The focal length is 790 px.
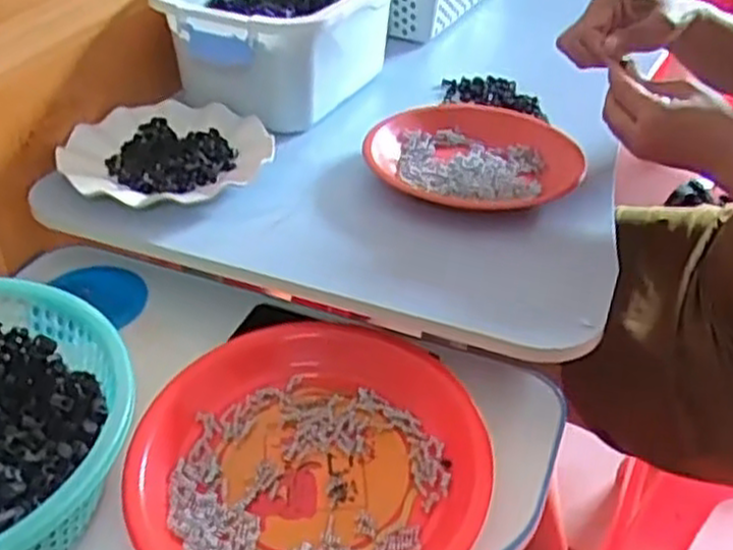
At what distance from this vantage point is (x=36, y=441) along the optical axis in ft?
1.649

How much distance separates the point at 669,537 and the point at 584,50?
559 millimetres

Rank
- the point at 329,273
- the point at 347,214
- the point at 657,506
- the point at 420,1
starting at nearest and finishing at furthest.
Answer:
the point at 329,273 < the point at 347,214 < the point at 657,506 < the point at 420,1

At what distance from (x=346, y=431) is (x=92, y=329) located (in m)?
0.186

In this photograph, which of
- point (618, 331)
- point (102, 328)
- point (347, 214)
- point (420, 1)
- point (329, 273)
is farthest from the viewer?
point (420, 1)

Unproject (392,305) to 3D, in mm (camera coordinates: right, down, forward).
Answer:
(19, 21, 563)

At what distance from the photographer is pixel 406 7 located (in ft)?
3.458

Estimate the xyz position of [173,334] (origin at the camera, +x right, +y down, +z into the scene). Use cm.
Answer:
(-16.8, 5.2, 68.5)

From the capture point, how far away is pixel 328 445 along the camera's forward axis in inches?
21.16

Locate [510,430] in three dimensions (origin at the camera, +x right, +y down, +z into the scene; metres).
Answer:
(0.098, 0.105, 0.534)

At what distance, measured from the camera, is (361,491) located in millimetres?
511

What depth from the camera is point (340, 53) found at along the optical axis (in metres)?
0.894

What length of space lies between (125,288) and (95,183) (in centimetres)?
9.8

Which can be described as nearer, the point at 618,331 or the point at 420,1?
the point at 618,331

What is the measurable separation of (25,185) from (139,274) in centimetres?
13.3

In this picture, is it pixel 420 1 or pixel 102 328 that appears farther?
pixel 420 1

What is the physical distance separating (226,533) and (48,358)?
0.183 meters

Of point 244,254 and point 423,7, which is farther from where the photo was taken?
point 423,7

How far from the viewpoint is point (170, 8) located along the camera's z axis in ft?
2.588

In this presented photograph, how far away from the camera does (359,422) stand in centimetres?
55.3

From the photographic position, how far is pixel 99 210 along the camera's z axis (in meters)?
0.649

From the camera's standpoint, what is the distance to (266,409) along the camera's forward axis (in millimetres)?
566

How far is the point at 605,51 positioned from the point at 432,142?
182mm
